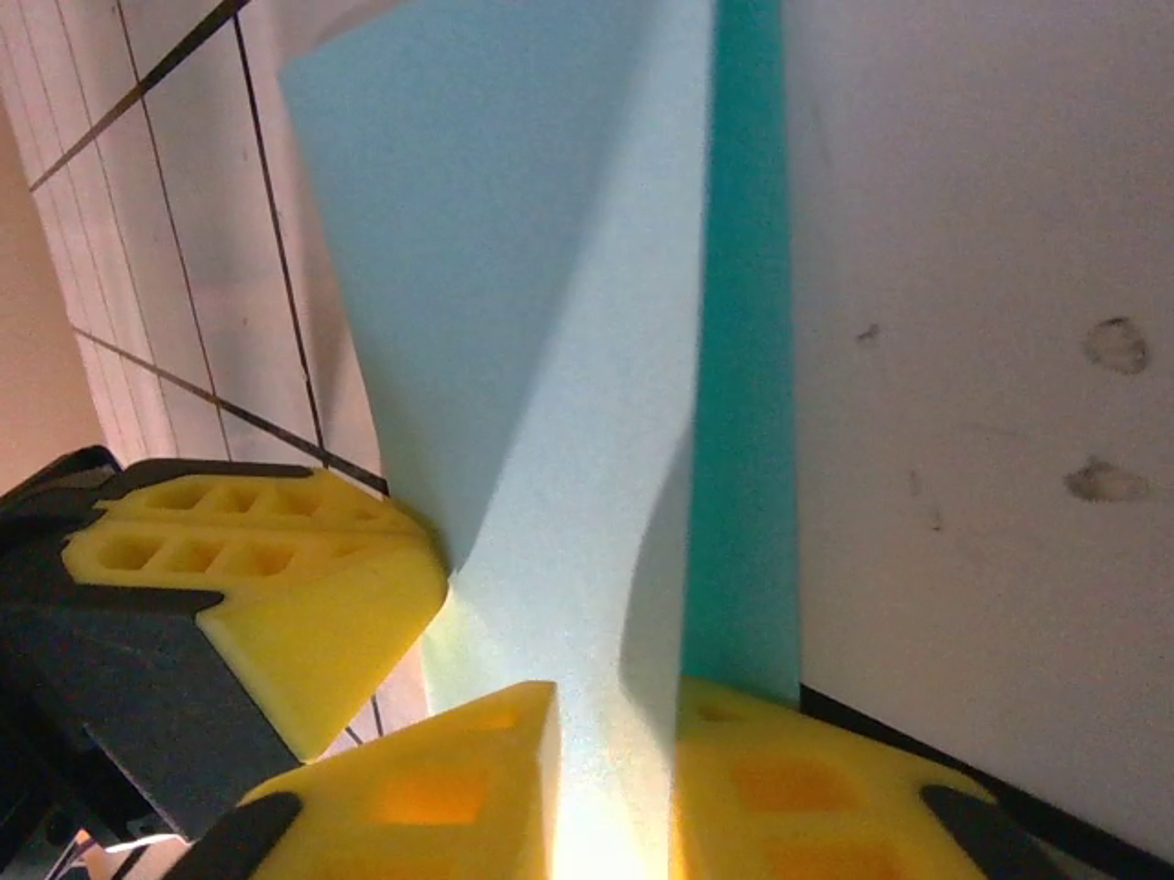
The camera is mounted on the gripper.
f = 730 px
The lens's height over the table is 5.9 cm.
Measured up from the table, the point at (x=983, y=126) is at 0.0 cm.
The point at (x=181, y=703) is 4.9 cm above the table.
